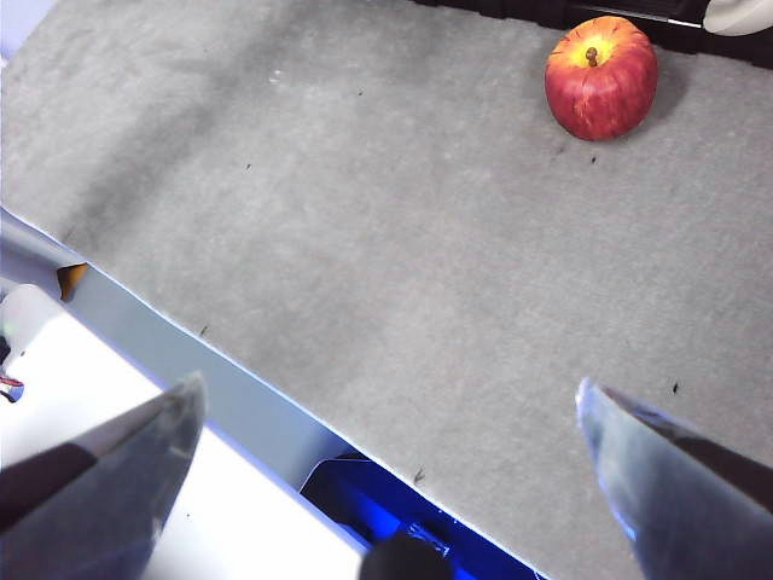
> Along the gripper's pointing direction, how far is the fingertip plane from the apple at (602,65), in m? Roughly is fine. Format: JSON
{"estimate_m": 0.25}
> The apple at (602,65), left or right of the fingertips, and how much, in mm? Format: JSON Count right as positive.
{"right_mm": 128}
